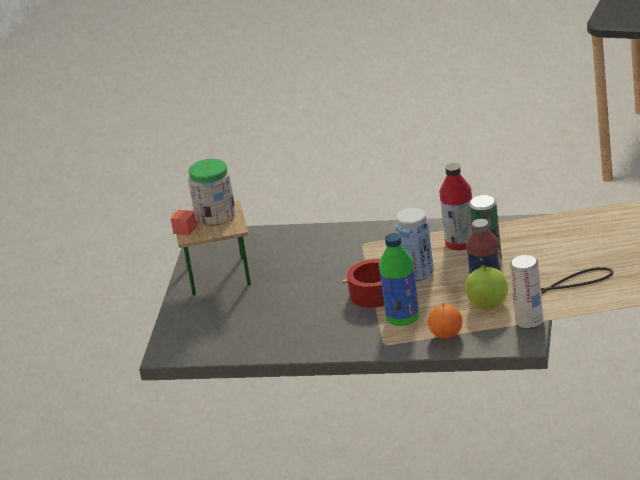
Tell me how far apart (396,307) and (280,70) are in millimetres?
2808

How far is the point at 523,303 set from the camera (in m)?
4.483

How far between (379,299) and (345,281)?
0.124 metres

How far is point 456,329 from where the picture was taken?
4.496 metres

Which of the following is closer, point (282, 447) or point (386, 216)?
point (282, 447)

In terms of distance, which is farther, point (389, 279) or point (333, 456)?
point (333, 456)

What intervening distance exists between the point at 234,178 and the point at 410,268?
2252 mm

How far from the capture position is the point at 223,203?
4721mm

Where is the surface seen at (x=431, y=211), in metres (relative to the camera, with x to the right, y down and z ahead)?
(0.297, -0.076, 6.440)

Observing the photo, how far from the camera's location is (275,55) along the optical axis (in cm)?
737.4

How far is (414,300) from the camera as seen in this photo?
14.982ft

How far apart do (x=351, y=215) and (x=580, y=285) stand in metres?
1.907

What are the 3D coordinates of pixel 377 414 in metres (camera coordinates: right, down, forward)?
(0.134, 0.408, 5.657)

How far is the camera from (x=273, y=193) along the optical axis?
6632 millimetres

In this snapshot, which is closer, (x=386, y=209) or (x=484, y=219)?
(x=484, y=219)

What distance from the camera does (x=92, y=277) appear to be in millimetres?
6364

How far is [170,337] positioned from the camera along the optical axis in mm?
4647
